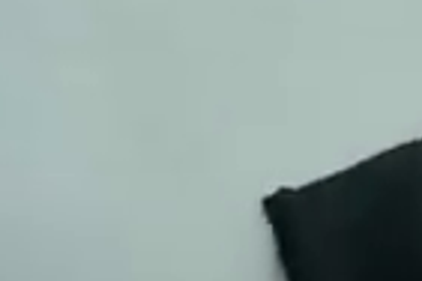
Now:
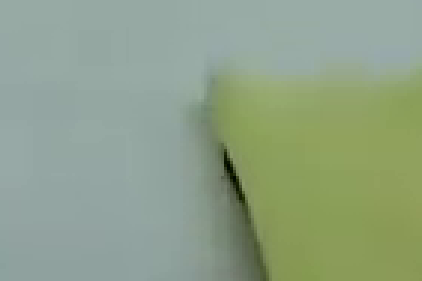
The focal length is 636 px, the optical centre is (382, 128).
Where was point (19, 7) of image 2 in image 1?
[123, 31]
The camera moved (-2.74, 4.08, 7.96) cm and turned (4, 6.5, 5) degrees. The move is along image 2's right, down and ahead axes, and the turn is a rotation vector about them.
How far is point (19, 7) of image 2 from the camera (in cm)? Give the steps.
Same point in image 1: (123, 31)
Lens distortion: too large to triangulate
Depth ~ 27.3 cm
